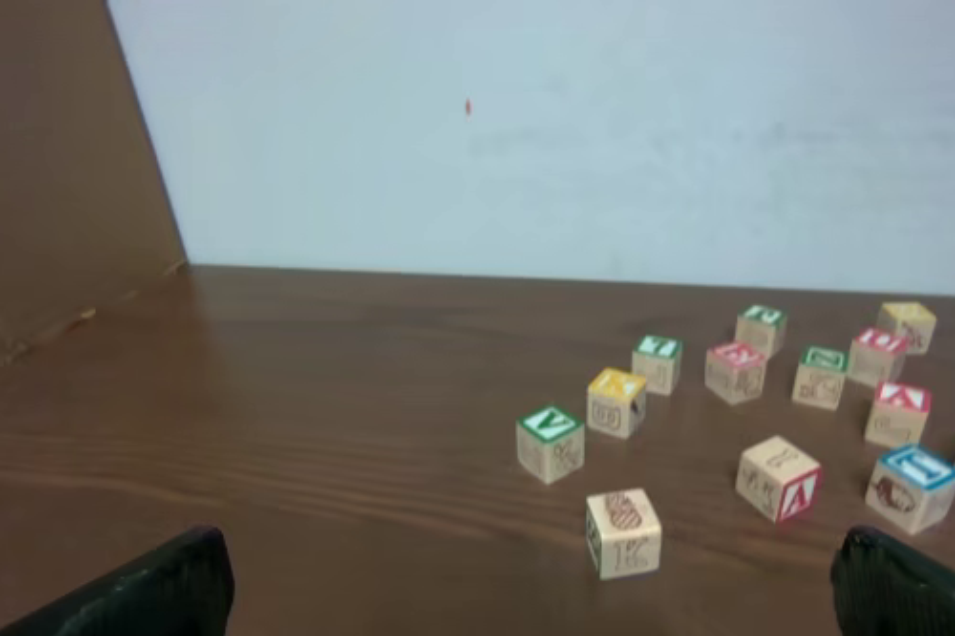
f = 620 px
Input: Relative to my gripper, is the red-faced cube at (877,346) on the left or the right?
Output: Right.
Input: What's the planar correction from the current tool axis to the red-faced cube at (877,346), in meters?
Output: 0.247 m right, then 0.121 m down.
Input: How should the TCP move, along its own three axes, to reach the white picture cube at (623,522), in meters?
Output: 0.046 m right, then 0.136 m down, then 0.160 m forward.
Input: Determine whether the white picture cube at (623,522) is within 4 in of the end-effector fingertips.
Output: No.
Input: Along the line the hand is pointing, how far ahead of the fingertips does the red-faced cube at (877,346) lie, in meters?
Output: 0.322 m.
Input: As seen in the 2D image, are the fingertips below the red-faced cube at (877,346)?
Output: Yes.
